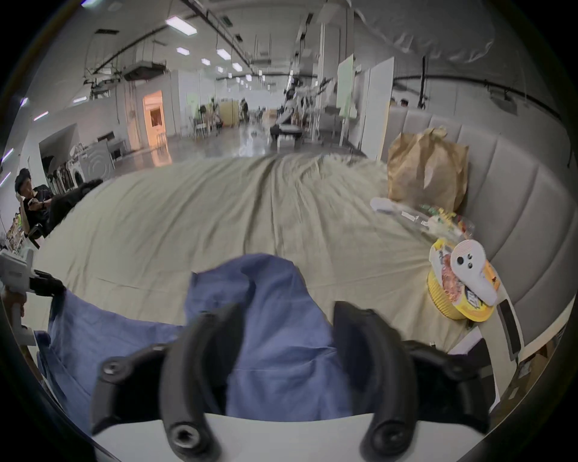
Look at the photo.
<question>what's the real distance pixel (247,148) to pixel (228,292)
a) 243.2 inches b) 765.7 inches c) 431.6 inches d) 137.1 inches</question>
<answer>d</answer>
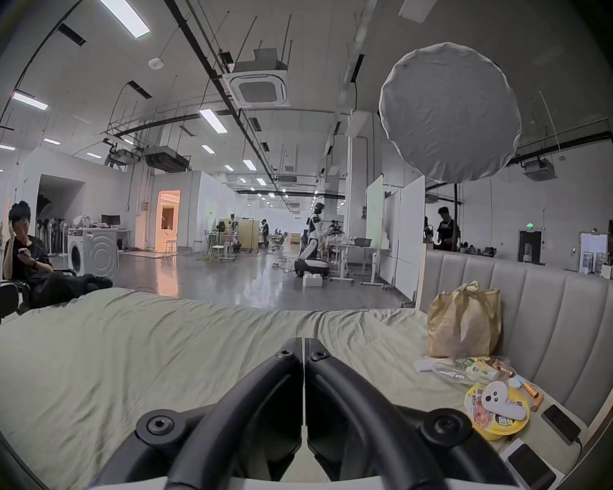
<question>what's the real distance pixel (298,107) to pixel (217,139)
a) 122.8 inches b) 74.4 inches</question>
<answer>a</answer>
